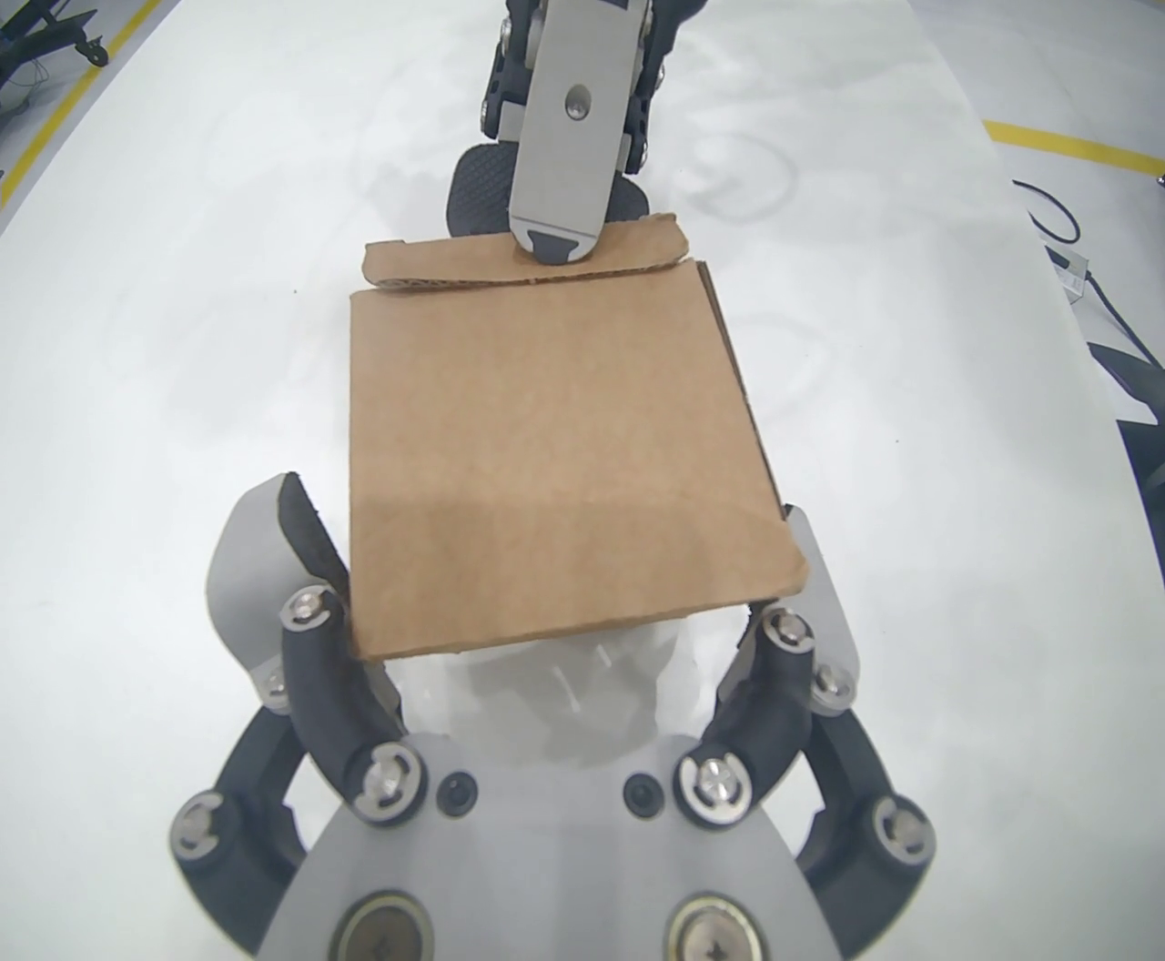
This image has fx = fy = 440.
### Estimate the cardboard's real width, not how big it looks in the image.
0.086 m

